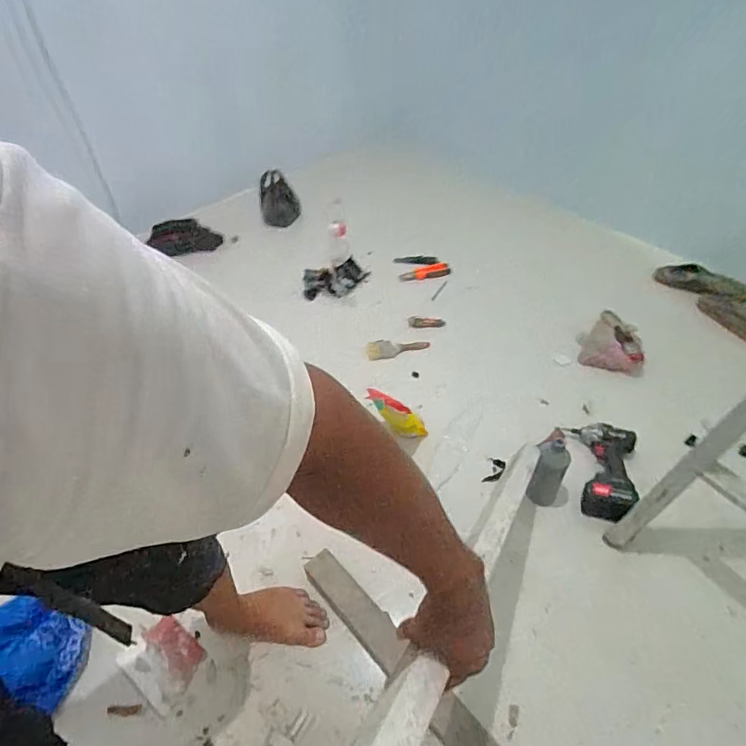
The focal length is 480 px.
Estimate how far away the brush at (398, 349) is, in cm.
154.9
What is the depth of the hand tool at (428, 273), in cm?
180.9
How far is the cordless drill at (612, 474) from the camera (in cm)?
118.0
